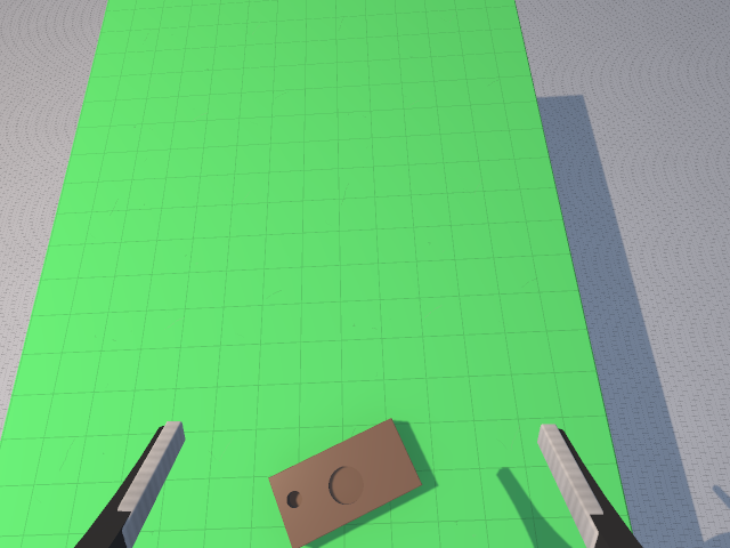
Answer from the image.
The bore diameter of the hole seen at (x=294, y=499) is 12 millimeters.
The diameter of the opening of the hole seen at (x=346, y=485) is 26 millimeters.
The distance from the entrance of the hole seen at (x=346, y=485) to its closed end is 5 millimeters.
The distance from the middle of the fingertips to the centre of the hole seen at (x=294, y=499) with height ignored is 72 millimeters.
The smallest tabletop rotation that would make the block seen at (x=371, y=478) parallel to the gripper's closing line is 25 degrees.
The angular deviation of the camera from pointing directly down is 22 degrees.
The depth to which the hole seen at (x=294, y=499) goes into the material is 11 millimeters.
